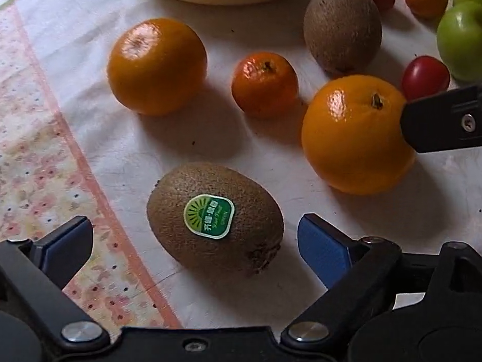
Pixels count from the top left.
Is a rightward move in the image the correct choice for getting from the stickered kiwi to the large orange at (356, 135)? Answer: yes
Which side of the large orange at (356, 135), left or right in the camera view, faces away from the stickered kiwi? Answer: right
